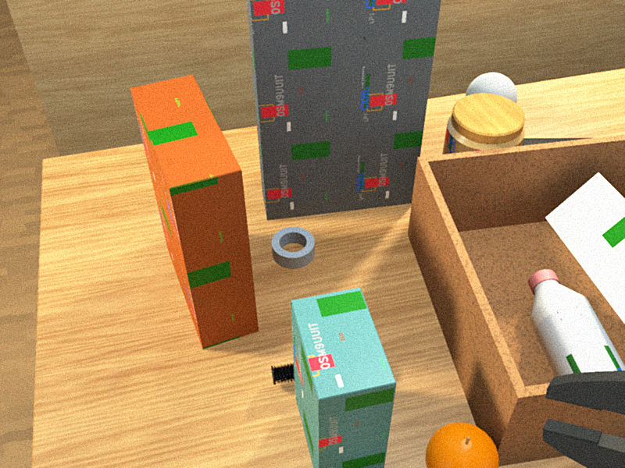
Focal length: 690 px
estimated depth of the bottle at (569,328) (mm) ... 657
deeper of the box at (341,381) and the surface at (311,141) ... surface at (311,141)
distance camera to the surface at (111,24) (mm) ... 1002
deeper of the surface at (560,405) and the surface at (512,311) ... surface at (512,311)
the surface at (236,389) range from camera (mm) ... 683
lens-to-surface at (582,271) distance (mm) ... 785
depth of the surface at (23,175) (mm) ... 2184
